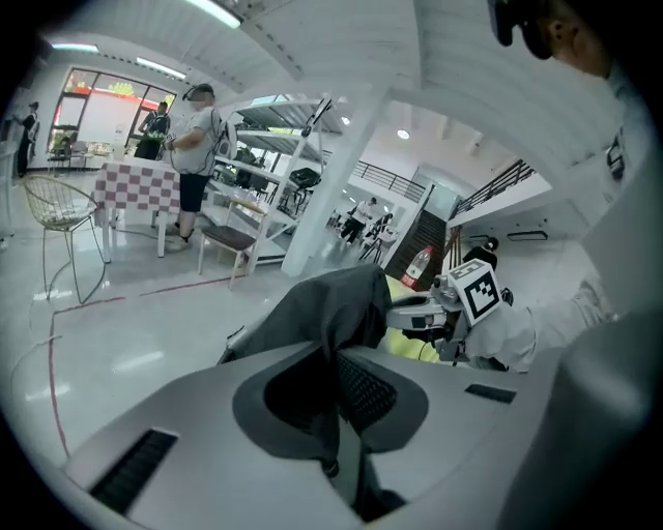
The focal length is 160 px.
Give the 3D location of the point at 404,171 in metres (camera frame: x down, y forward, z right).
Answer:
(-4.422, 6.201, 3.524)

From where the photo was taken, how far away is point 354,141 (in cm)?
139.3

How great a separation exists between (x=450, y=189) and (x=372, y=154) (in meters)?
4.005

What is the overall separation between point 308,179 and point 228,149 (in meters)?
0.887

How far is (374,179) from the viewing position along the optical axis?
270.57 inches

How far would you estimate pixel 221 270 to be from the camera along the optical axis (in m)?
1.399

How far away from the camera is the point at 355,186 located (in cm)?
720.7

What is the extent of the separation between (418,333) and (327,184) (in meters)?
1.683

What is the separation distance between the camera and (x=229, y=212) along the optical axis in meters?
1.277

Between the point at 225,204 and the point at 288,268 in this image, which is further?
the point at 225,204

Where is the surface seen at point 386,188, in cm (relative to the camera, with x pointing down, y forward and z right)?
(-359.9, 659.0, 270.4)

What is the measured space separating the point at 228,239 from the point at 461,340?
144.0 cm

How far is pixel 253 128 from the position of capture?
1.694m

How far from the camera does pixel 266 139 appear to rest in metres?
1.505

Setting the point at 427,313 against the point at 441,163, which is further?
the point at 441,163

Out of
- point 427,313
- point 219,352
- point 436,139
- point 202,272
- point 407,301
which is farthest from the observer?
point 436,139

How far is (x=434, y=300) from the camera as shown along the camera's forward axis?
0.228 metres

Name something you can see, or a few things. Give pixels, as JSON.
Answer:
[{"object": "bag", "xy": [321, 306]}, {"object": "person", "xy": [193, 135]}]
